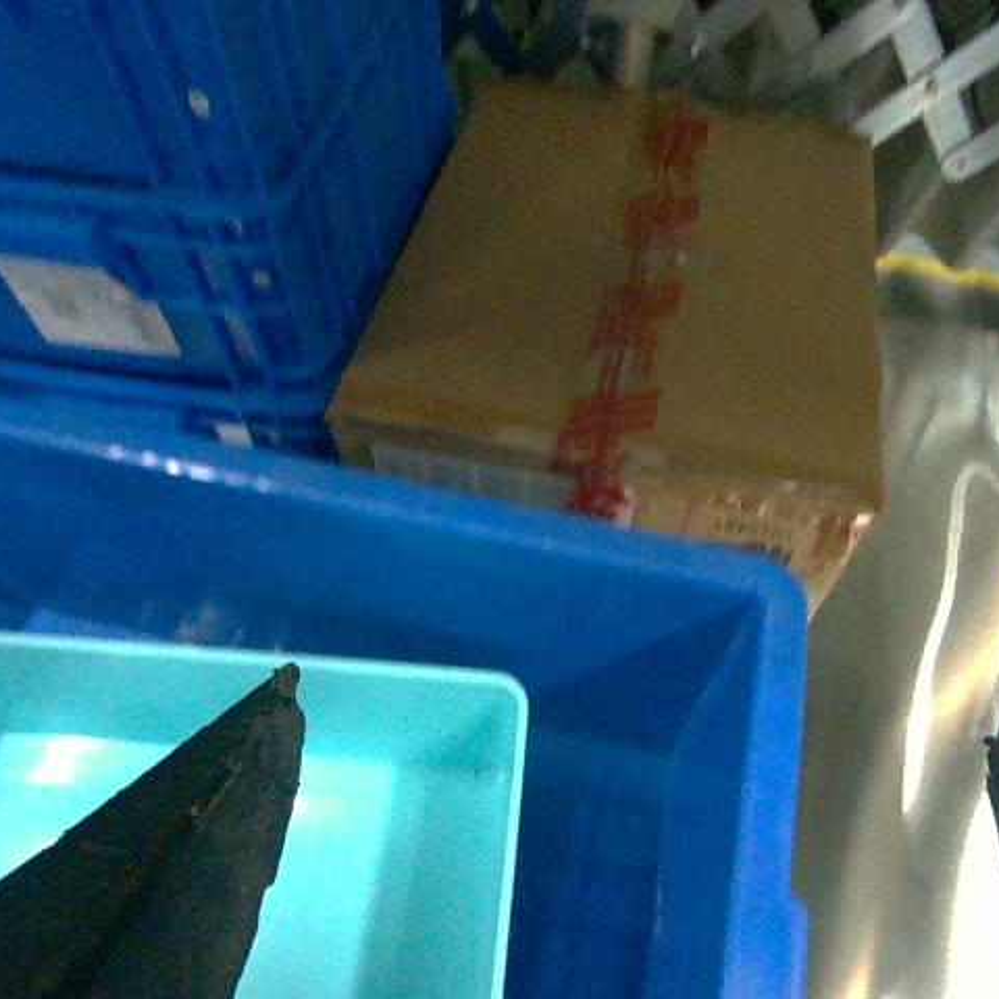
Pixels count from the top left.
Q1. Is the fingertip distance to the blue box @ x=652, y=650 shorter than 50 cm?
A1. Yes.

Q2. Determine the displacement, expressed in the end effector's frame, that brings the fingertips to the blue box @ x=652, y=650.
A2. Right: 2.1 cm, down: 15.1 cm, forward: 19.6 cm.

